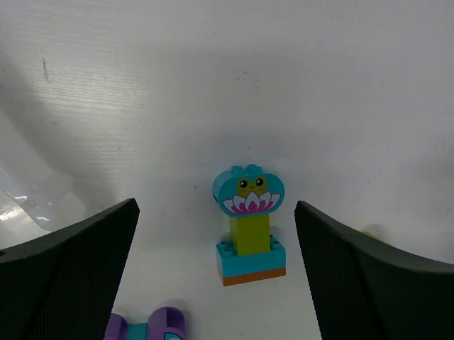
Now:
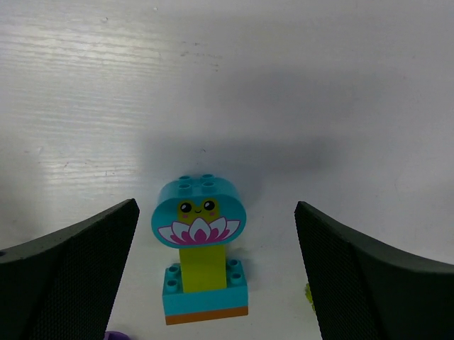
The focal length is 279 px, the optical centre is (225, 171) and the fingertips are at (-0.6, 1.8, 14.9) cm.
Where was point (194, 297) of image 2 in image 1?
[245, 260]
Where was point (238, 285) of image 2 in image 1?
[278, 248]
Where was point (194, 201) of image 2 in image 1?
[249, 179]
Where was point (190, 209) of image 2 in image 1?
[246, 185]
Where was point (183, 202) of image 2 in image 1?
[241, 179]
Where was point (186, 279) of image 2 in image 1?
[240, 244]
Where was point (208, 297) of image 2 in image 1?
[256, 259]
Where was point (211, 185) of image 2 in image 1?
[258, 169]
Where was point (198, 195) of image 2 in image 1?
[252, 174]
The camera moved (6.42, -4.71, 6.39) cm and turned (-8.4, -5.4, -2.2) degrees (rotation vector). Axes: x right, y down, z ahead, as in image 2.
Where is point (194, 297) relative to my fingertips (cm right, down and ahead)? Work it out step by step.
In image 1: (245, 260)
Lens distortion: small
Without the rotation = (245, 260) rotated by (8.4, 5.4, 2.2) degrees = (268, 218)
Disparity in y = 218 - 297 = -79 px
Pixels from centre = 218 - 171 = 47 px
Depth = (focal length * move down - pixels from centre * move ahead) / disparity = (279 * (-4.71) - 47 * 6.39) / (-79) = (-1314.09 - 300.33) / (-79) = -1614.42 / (-79) = 20.4 cm
Right of the camera ~ -2.4 cm
Down from the camera ~ 9.3 cm
From the fingertips = (right, down, depth) - fingertips = (-2.4, 9.3, 20.4) - (-0.6, 1.8, 14.9) = (-1.8, 7.5, 5.5) cm
Between the fingers? no
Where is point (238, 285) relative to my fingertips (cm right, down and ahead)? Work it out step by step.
In image 1: (278, 248)
Lens distortion: small
Without the rotation = (278, 248) rotated by (8.4, 5.4, 2.2) degrees = (302, 209)
Disparity in y = 209 - 285 = -76 px
Pixels from centre = 209 - 171 = 38 px
Depth = (focal length * move down - pixels from centre * move ahead) / disparity = (279 * (-4.71) - 38 * 6.39) / (-76) = (-1314.09 - 242.82) / (-76) = -1556.91 / (-76) = 20.5 cm
Right of the camera = (x - centre x) * depth / focal length = (238 - 225) * 20.5 / 279 = 1.0 cm
Down from the camera = (y - centre y) * depth / focal length = (285 - 171) * 20.5 / 279 = 8.4 cm
From the fingertips = (right, down, depth) - fingertips = (1.0, 8.4, 20.5) - (-0.6, 1.8, 14.9) = (1.6, 6.6, 5.6) cm
Between the fingers? no
